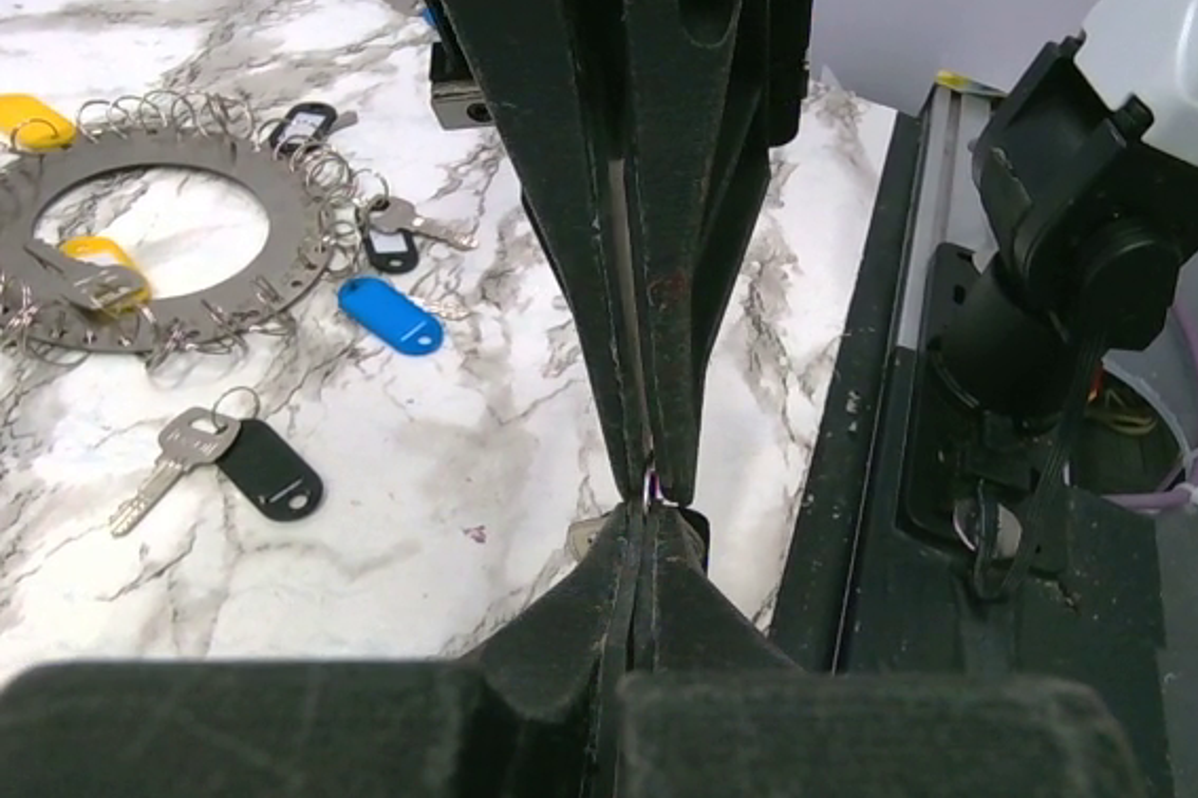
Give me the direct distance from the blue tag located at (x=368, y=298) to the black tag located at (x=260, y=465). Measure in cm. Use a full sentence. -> Going straight from the blue tag located at (x=368, y=298) to the black tag located at (x=260, y=465) covers 8.8 cm.
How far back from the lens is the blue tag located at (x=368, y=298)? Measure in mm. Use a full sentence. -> The blue tag located at (x=368, y=298) has a depth from the camera of 340 mm.
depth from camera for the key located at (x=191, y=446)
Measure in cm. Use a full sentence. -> Measured from the camera, the key located at (x=191, y=446) is 28.3 cm away.
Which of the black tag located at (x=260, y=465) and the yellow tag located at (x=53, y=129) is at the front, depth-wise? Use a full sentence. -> Out of the black tag located at (x=260, y=465) and the yellow tag located at (x=53, y=129), closest to the camera is the black tag.
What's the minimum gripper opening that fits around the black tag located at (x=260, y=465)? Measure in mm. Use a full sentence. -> The black tag located at (x=260, y=465) is roughly 21 mm across.
